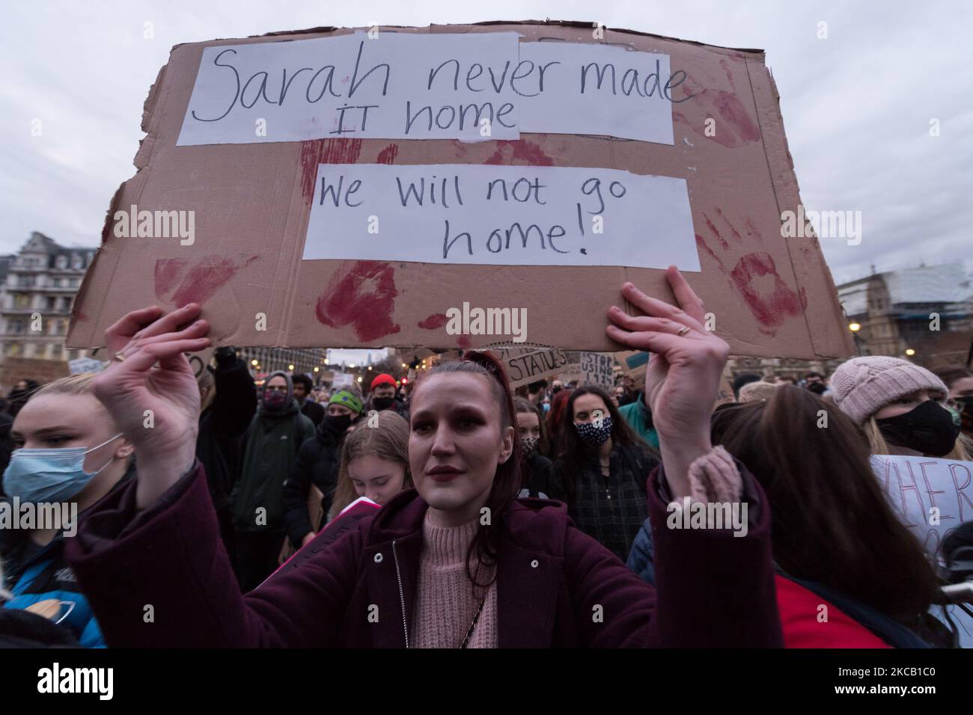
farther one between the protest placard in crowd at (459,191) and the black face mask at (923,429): the black face mask
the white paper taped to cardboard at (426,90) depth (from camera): 56.6 cm
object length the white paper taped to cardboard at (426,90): 49.2 cm
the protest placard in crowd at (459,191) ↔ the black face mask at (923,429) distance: 79.7 cm
